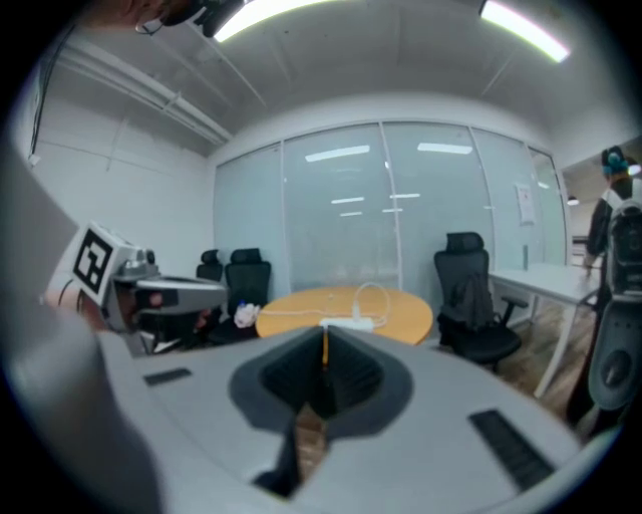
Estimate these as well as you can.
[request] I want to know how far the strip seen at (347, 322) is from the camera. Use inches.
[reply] 23.9
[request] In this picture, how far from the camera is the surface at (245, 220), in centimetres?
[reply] 163.4
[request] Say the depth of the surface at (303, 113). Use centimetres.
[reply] 143.1
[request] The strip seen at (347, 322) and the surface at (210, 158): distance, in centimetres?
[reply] 281.2
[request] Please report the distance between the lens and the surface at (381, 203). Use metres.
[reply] 1.293
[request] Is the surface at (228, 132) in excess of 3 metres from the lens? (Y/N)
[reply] N.
